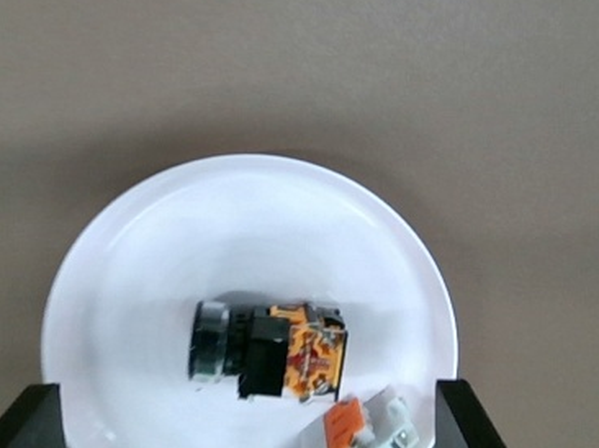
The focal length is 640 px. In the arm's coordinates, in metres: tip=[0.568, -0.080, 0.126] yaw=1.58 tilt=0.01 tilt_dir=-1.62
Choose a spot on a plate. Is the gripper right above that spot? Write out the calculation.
Plate: pixel (265, 229)
Where the gripper would land: (267, 257)
Gap right in the image ≈ -0.001 m
Gap up in the image ≈ 0.014 m
Image right, in the arm's axes = (cos(yaw), sin(yaw)) = (cos(1.58), sin(1.58)) = (-0.009, 1.000)
Image up, in the arm's axes = (-sin(yaw), cos(yaw)) = (-1.000, -0.009)
Move = gap right × image right + gap up × image up = -0.001 × (-0.009, 1.000) + 0.014 × (-1.000, -0.009) = (-0.014, -0.001) m
New position = tip + move = (0.568, -0.080) + (-0.014, -0.001) = (0.554, -0.081) m
Distance to move = √((-0.014)² + (-0.001)²) = 0.014 m
Lined up (within 0.02 m)? 0.014 < 0.02, so yes
